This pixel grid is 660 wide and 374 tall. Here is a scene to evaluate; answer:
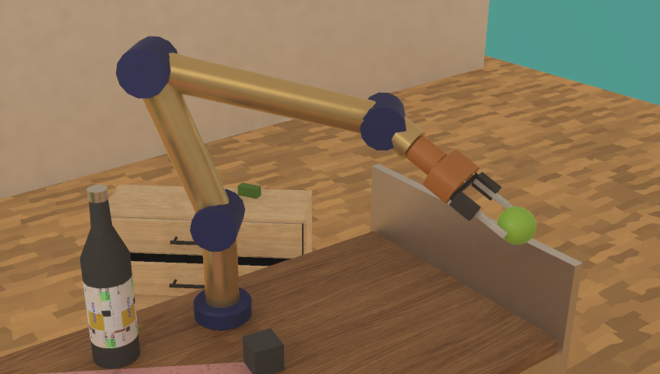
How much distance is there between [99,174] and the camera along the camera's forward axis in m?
4.061

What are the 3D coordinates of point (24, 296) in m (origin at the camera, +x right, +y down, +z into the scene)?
(-1.138, 0.408, 3.000)

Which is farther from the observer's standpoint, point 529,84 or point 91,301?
point 529,84

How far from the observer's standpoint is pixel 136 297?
7.874 ft

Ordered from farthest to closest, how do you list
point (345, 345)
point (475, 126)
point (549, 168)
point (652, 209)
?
point (475, 126) > point (549, 168) > point (652, 209) > point (345, 345)

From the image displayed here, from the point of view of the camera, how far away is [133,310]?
4.231 ft

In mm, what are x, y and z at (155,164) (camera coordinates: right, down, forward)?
(-910, -115, 4191)

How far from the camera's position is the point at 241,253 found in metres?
2.319

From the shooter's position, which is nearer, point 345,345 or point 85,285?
point 85,285

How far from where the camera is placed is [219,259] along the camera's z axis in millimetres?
1364

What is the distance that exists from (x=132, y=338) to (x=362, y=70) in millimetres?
3998

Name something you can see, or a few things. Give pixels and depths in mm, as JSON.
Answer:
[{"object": "block", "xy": [263, 352], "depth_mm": 1266}]

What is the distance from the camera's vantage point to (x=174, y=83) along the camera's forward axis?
4.127 ft

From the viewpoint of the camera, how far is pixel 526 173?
4.129m

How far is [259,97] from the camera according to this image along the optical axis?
1299 millimetres

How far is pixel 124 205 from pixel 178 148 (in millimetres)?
1140

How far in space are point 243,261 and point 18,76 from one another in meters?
1.777

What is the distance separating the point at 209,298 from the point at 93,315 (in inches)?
8.41
